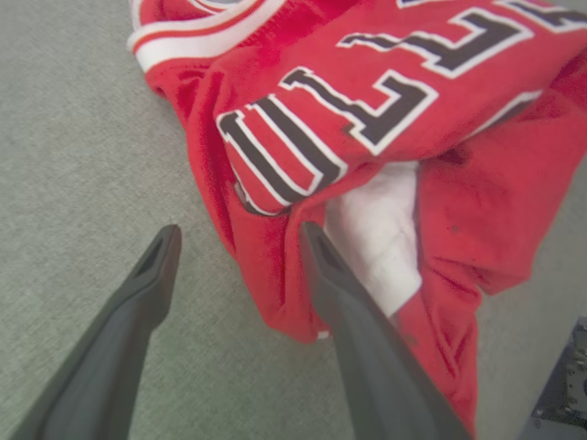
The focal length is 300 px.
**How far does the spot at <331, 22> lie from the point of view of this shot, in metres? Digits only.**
0.143

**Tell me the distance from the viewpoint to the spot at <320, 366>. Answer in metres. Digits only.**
0.137

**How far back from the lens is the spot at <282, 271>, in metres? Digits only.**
0.122

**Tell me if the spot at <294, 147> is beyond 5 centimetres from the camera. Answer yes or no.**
Yes

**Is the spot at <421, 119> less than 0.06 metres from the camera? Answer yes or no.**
No

